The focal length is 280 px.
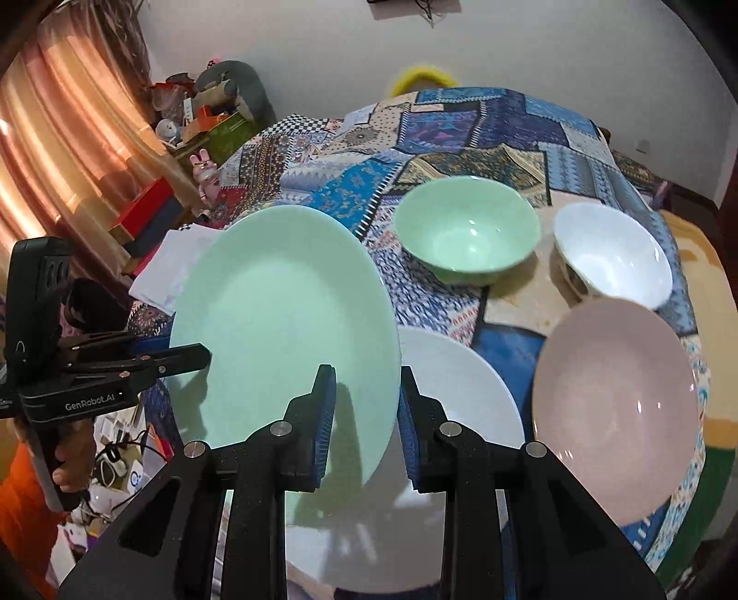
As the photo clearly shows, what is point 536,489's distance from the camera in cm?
5.0

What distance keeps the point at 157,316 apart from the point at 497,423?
0.72m

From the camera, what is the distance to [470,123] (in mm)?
484

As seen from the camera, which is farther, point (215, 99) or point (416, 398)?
point (215, 99)

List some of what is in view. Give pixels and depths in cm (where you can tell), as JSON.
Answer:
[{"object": "white bowl", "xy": [614, 254]}, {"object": "orange curtain", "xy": [69, 153]}, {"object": "pale green plate", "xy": [282, 323], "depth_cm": 16.0}, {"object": "green bowl", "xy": [466, 231], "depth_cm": 28.9}, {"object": "white plate", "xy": [457, 393], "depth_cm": 17.7}, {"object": "pink plate", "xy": [614, 406]}]

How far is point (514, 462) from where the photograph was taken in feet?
0.21

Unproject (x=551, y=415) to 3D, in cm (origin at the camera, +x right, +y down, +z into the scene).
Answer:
(11.9, 6.7, 14.0)

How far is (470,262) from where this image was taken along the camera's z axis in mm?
265

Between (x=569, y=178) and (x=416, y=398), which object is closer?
(x=416, y=398)

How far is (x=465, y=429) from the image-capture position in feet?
0.25

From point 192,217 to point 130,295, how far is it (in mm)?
443

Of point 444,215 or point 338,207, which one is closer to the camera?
point 444,215

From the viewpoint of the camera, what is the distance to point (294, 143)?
30.93 inches

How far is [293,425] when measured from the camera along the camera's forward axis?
8.0cm

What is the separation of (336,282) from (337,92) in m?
1.54

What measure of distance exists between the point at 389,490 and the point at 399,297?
158mm

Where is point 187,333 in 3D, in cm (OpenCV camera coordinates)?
(-12.8, 2.0, 18.2)

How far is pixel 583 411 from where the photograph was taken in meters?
0.15
